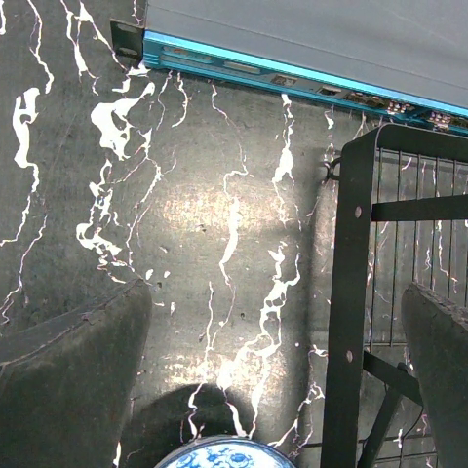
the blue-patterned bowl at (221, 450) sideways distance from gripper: 38 millimetres to the left
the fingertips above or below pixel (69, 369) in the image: above
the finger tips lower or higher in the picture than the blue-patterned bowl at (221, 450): higher
